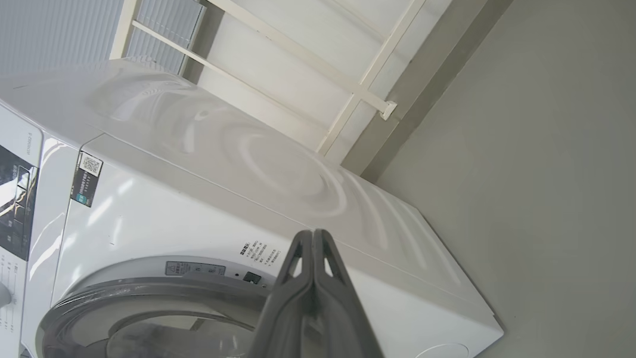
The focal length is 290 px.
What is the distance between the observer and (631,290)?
0.406m

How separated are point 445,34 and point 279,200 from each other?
39.19 inches

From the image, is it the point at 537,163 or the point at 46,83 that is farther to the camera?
the point at 537,163

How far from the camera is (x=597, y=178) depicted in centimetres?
51.4

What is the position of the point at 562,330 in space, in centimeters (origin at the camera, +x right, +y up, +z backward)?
(38.1, -23.6, -45.7)

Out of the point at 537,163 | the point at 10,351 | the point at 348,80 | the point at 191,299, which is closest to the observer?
the point at 191,299

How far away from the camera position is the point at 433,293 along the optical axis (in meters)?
0.451

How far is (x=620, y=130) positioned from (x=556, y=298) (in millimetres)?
306

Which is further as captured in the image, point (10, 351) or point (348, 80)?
point (348, 80)

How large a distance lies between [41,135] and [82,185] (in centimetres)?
6.3

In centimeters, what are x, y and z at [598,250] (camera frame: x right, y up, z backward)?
(43.8, -11.1, -46.6)

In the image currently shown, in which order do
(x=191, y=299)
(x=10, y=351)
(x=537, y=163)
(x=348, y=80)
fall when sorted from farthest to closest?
1. (x=348, y=80)
2. (x=537, y=163)
3. (x=10, y=351)
4. (x=191, y=299)

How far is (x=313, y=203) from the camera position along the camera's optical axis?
18.52 inches

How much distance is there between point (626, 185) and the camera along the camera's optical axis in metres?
0.470

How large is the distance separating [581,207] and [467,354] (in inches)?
12.56

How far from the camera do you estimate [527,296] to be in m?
0.527

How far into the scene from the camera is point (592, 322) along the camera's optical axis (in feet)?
1.406

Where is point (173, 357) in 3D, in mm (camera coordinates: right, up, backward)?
(-263, -324, -510)

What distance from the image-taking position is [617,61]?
0.567m

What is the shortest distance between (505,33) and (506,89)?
22.9 centimetres

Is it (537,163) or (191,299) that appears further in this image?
(537,163)

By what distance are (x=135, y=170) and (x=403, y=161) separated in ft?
3.114

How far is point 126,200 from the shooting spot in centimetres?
31.7
